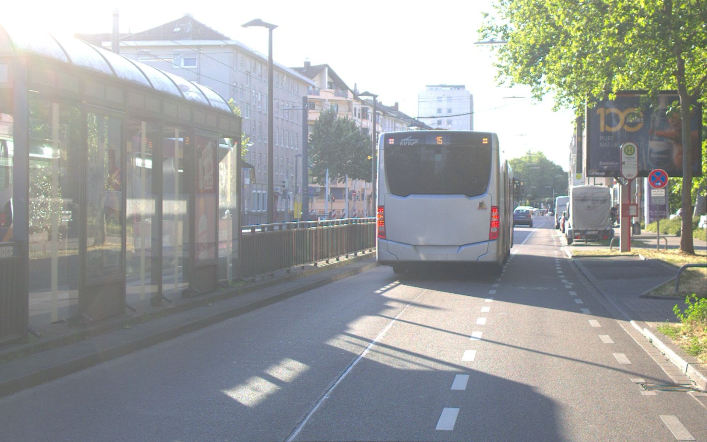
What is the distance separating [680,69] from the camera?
43.3 metres

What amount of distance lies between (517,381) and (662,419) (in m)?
2.16

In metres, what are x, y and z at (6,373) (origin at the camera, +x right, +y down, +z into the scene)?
(-2.75, 1.24, 10.05)

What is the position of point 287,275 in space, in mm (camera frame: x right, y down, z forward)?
(-1146, 1058, 22824)

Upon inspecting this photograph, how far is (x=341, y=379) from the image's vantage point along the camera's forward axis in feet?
36.5

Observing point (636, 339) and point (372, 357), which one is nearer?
point (372, 357)

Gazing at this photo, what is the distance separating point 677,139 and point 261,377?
1272 inches

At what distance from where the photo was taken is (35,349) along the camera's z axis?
11.1m

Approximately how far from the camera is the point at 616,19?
28055mm

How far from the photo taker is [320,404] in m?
9.71

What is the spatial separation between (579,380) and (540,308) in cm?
811

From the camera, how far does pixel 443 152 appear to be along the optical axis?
24989 mm

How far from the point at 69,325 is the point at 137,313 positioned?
5.28 ft

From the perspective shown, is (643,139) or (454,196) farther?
(643,139)

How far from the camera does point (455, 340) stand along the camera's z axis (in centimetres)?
1465

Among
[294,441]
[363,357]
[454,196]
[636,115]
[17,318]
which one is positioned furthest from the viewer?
[636,115]

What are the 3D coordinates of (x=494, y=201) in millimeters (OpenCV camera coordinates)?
(2836, -300, 24903)

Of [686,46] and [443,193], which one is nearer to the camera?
[443,193]

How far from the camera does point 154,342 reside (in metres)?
13.0

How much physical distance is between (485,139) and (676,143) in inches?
712

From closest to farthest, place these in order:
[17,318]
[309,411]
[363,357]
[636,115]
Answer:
1. [309,411]
2. [17,318]
3. [363,357]
4. [636,115]

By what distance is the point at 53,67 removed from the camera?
38.7ft

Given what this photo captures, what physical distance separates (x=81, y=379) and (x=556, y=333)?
6.89 meters
